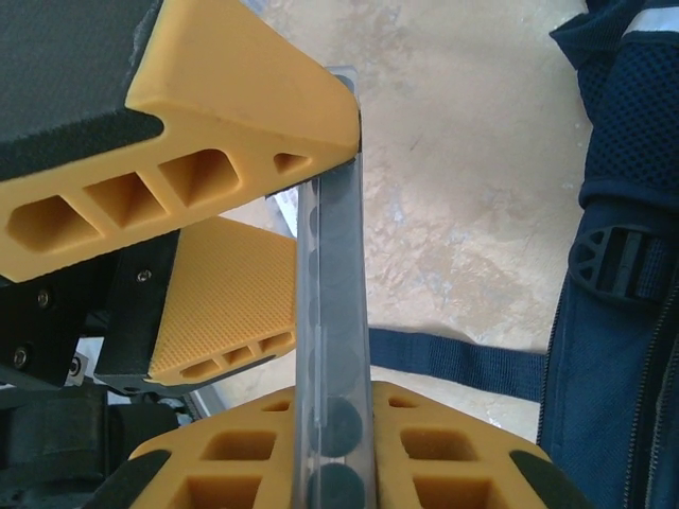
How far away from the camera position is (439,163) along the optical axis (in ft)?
0.935

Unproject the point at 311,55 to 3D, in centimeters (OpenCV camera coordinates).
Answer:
(-2.5, -19.4, 41.1)

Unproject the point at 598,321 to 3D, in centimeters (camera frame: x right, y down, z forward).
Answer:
(10.2, 2.7, 16.1)

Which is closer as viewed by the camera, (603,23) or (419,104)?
(603,23)

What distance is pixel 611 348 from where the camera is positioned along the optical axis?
155mm

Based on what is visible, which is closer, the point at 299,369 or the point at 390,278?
the point at 299,369

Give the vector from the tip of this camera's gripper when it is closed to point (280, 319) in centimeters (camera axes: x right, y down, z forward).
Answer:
(-1.7, -1.4, 2.8)

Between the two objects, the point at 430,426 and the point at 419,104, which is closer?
the point at 430,426

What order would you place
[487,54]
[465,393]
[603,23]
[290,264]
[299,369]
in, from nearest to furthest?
1. [299,369]
2. [290,264]
3. [603,23]
4. [465,393]
5. [487,54]

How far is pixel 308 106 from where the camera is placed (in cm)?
7.0

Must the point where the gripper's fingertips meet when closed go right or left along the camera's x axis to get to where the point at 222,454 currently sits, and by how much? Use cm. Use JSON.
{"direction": "left", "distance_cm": 2.0}

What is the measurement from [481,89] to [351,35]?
15.8 centimetres

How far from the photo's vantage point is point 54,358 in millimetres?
104

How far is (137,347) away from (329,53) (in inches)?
13.85

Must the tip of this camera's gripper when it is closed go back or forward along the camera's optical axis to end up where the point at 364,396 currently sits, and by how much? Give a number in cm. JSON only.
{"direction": "back", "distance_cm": 3.2}

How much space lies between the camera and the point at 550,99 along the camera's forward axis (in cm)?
24.6

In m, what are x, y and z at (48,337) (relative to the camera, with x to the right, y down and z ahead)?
(-0.071, 0.021, 0.102)

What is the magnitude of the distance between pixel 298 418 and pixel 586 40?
23.5cm

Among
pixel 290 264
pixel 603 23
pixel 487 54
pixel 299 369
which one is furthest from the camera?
pixel 487 54

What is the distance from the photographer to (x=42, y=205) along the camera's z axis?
0.065 metres

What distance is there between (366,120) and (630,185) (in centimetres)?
21.6

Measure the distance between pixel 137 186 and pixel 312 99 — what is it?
3.3cm

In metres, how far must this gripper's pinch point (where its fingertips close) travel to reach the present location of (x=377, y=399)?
0.016

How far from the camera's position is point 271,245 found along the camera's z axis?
136mm

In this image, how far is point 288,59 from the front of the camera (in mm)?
71

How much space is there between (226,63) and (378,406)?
0.064 m

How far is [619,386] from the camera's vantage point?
0.148 meters
